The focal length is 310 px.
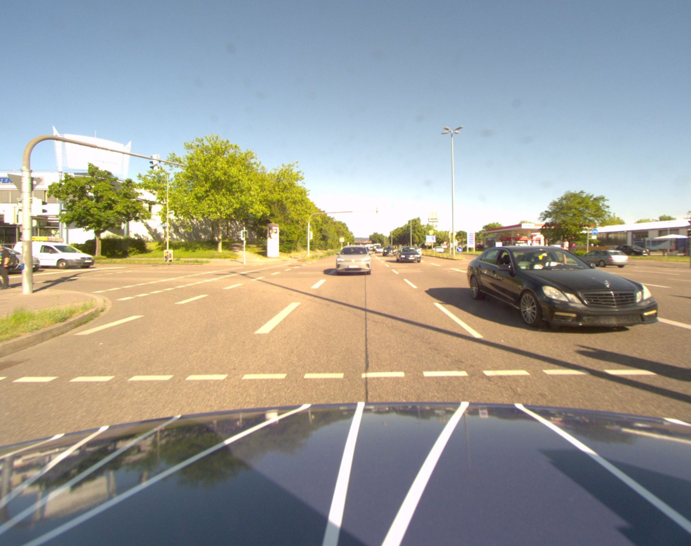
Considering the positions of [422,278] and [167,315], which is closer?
[167,315]

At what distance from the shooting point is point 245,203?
34.6m

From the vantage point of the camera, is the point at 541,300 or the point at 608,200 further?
the point at 608,200

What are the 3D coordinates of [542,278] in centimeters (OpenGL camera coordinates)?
(424, -12, -635)

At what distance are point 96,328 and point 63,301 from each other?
4689 mm

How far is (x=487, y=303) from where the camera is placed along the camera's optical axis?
8.51 m

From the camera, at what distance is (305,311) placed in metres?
8.14

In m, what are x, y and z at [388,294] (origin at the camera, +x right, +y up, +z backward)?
(1.50, -0.71, -10.38)

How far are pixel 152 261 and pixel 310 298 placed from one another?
2577 centimetres

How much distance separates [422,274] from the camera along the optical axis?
17.0 meters

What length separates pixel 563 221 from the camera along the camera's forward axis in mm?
35618

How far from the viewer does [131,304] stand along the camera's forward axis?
9736mm

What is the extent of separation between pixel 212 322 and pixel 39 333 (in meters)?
2.86

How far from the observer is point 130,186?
32.2 m

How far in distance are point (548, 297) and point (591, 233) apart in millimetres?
40937

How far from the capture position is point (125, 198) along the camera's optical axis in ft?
110

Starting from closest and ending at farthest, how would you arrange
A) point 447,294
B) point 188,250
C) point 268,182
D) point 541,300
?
point 541,300
point 447,294
point 188,250
point 268,182

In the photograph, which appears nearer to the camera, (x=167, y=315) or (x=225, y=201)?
(x=167, y=315)

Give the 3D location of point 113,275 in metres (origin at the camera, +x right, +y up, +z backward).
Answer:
(-13.11, -0.07, -18.35)

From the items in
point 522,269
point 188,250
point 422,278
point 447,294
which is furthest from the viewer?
point 188,250

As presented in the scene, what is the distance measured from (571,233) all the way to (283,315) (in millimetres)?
43876

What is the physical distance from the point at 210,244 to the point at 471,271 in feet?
146

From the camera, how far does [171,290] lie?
41.7 feet
